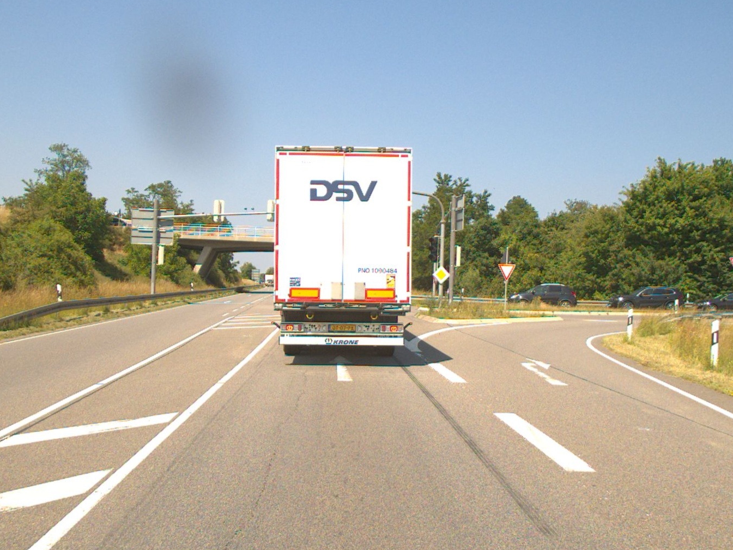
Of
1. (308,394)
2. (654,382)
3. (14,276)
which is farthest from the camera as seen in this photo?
(14,276)

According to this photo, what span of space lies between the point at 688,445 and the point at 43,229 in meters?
42.3

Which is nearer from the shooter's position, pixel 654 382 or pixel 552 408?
pixel 552 408

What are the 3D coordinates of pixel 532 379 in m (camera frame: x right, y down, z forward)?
(2.66, 1.59, 14.18)

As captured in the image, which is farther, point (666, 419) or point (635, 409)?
point (635, 409)

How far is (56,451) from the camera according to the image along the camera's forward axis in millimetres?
7565

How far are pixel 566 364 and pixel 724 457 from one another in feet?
30.3

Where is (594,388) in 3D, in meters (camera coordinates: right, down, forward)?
(3.37, 1.60, 13.09)

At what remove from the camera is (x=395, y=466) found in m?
7.27

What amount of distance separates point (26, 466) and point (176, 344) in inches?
546

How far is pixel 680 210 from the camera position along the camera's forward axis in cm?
6336

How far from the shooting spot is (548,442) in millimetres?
8486

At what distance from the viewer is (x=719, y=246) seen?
203 feet

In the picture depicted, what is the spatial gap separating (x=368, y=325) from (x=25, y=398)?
8.98 metres

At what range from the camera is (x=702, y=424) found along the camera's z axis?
987cm

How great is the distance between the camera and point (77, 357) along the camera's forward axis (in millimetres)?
16892

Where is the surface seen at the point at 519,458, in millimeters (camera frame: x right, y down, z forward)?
(1323, 1517, 7670)

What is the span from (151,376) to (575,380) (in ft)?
21.9

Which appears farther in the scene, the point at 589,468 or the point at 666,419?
the point at 666,419

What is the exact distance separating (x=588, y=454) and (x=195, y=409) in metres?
4.58

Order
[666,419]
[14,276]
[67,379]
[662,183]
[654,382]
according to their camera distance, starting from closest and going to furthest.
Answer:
[666,419], [67,379], [654,382], [14,276], [662,183]

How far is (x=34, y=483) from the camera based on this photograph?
6304 millimetres

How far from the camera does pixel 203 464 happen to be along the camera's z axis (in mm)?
7162
